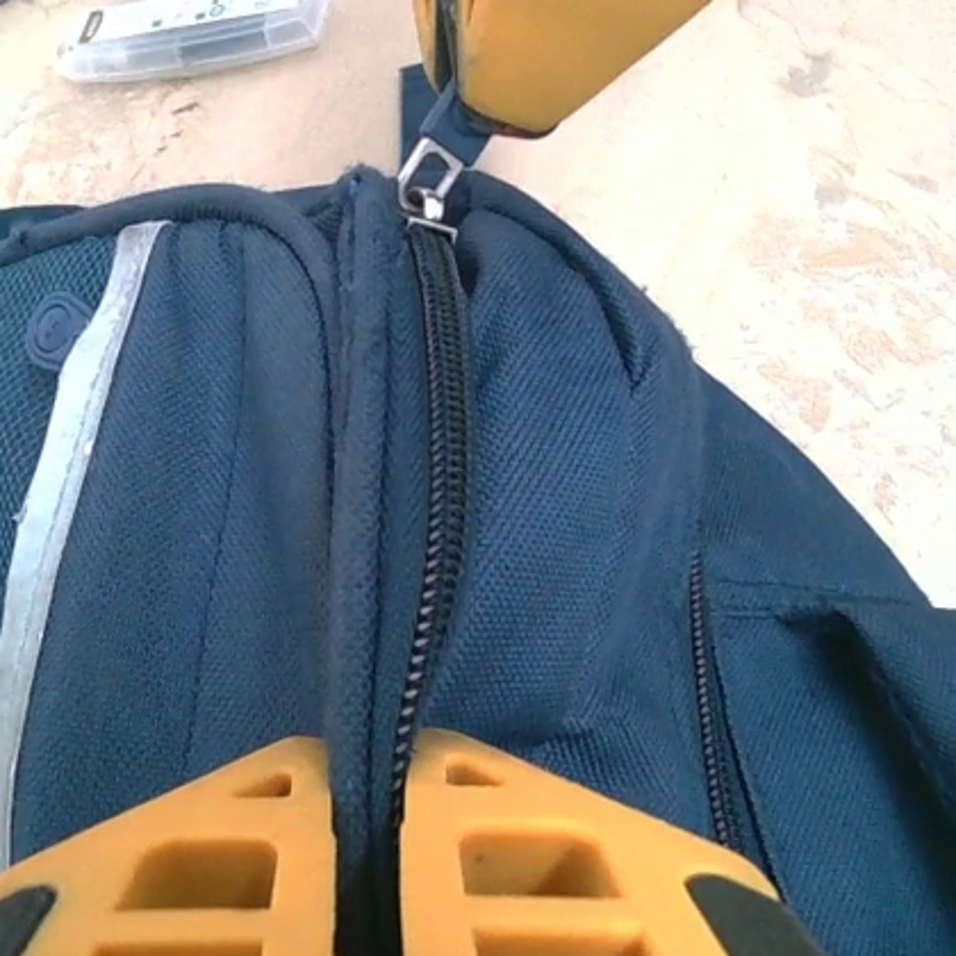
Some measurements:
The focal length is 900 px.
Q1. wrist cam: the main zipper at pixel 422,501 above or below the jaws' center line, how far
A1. Up: 2.4cm.

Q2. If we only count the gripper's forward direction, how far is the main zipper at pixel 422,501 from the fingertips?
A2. 1.8cm.

